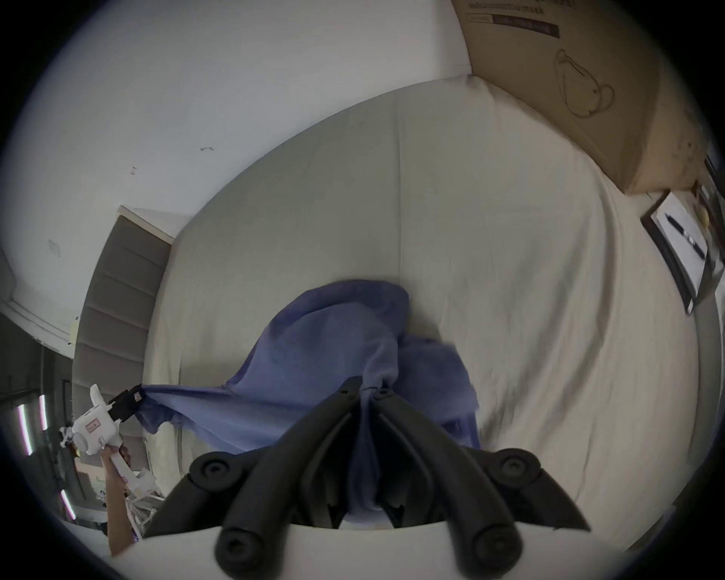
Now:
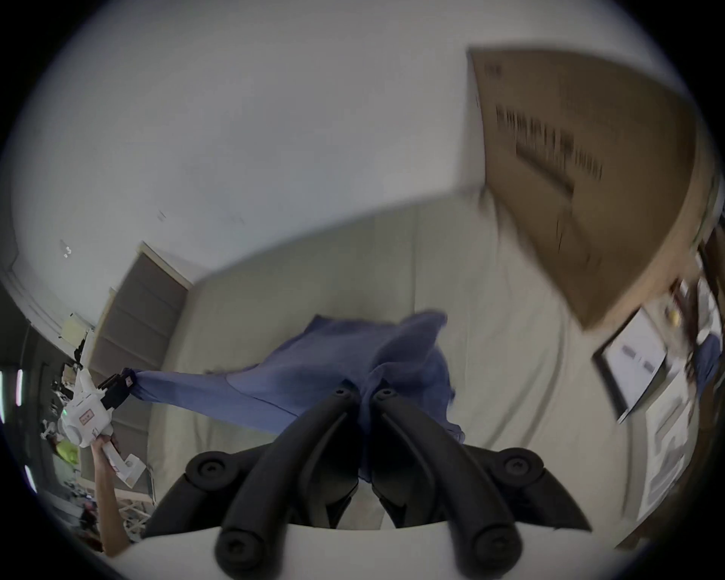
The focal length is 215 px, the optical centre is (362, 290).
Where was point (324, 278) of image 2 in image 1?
[293, 165]
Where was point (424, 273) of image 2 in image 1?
[408, 129]
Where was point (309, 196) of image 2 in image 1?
[278, 105]
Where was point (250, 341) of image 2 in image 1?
[215, 253]
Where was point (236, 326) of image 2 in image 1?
[205, 246]
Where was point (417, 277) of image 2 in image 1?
[399, 134]
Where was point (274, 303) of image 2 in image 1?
[241, 207]
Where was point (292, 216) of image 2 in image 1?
[263, 131]
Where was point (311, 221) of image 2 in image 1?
[284, 132]
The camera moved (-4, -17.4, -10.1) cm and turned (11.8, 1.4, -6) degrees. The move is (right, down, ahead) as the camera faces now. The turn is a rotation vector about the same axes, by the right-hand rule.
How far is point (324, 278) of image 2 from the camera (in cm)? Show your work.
Same point in image 1: (293, 165)
Lens distortion: too large to triangulate
Estimated depth ≈ 56.5 cm
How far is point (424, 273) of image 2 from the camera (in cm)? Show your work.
Same point in image 1: (408, 129)
Lens distortion: too large to triangulate
Estimated depth ≈ 46.9 cm
